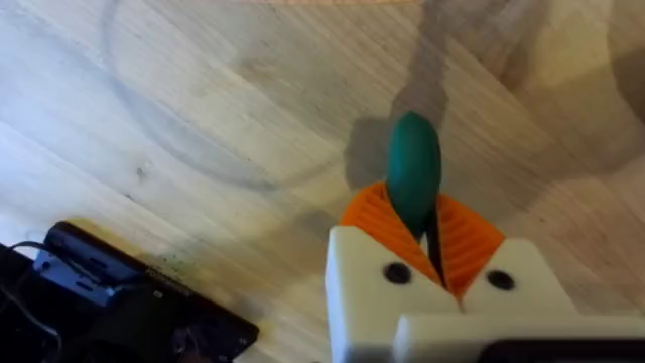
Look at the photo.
The picture puts pixel column 244, row 315 at a depth of 13.4 inches.
Pixel column 456, row 79 lies at a distance from pixel column 244, row 315 of about 10.5 inches.
The direct distance between pixel column 457, row 90 and pixel column 358, row 33 works out to 2.5 inches.
The range from the camera to pixel column 358, row 33 is 7.7 inches.
From the viewpoint of this photo, pixel column 351, row 180 is 9.7 inches away.
The depth of pixel column 457, row 90 is 8.1 inches.
Pixel column 400, row 104 sits 8.4 inches from the camera.
